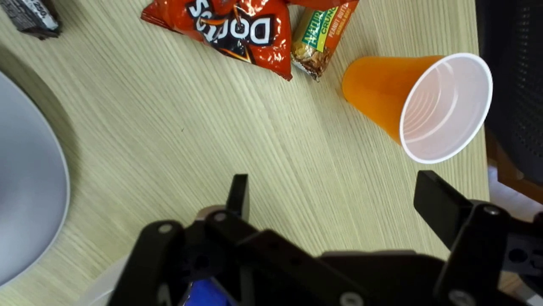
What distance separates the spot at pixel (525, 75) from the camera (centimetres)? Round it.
I'd estimate 62cm.
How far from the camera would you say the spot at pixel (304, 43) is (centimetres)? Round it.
I'd estimate 29cm.
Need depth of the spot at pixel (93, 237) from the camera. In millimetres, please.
The depth is 321mm.
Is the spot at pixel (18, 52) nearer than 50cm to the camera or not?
yes
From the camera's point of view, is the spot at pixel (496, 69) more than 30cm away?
yes
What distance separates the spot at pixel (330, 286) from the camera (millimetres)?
73mm from the camera.
